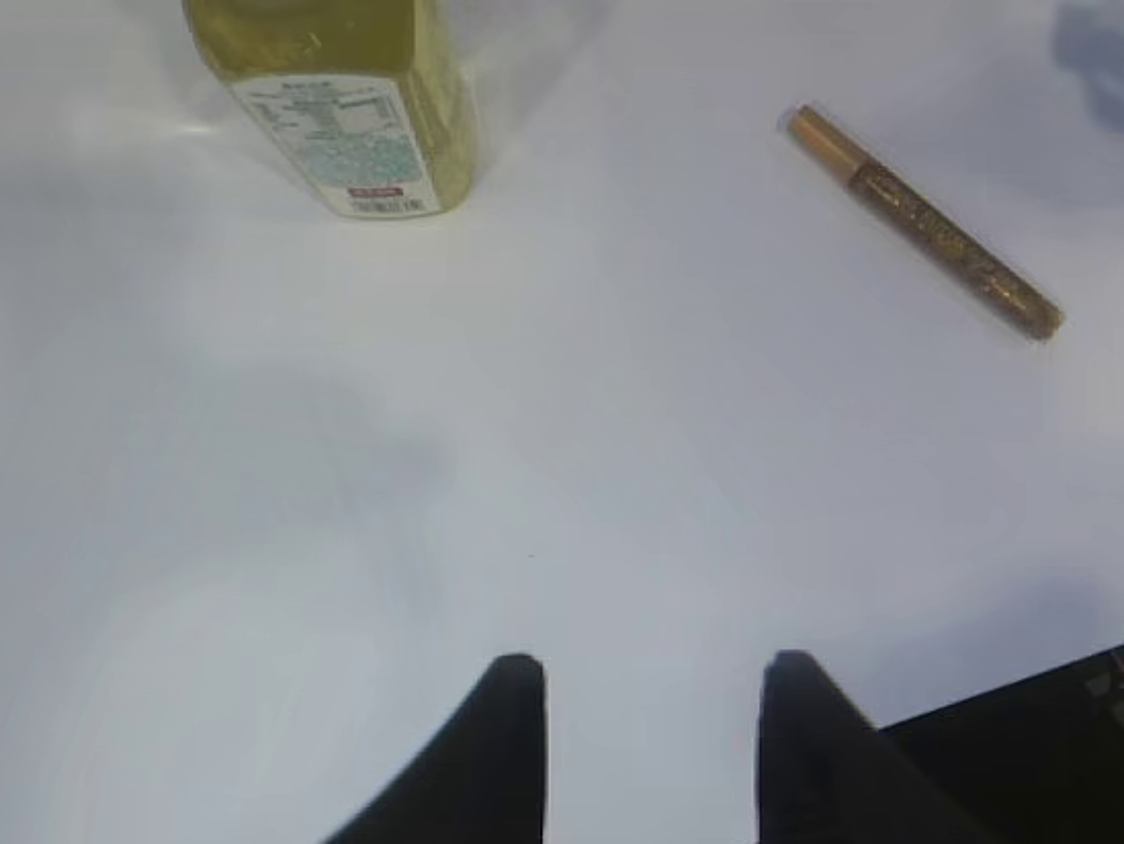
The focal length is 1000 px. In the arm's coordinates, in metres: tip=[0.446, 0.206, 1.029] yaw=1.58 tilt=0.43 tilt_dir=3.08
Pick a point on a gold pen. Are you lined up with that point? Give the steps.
Gold pen: at (862, 175)
Spot straight below the gripper: (619, 582)
Offset right in the picture ≈ 0.090 m
Offset up in the picture ≈ 0.157 m
Picture right, in the arm's axes = (cos(yaw), sin(yaw)) = (cos(1.58), sin(1.58)) = (-0.009, 1.000)
Picture up, in the arm's axes = (-sin(yaw), cos(yaw)) = (-1.000, -0.009)
Move = offset right * picture right + offset up * picture up = 0.090 * (-0.009, 1.000) + 0.157 * (-1.000, -0.009) = (-0.158, 0.089) m
Goal = tip + move = (0.446, 0.206) + (-0.158, 0.089) = (0.288, 0.295) m
Length of the move = sqrt((-0.158)^2 + 0.089^2) = 0.181 m
Lined up (within 0.02 m)? 0.181 >= 0.02, so no
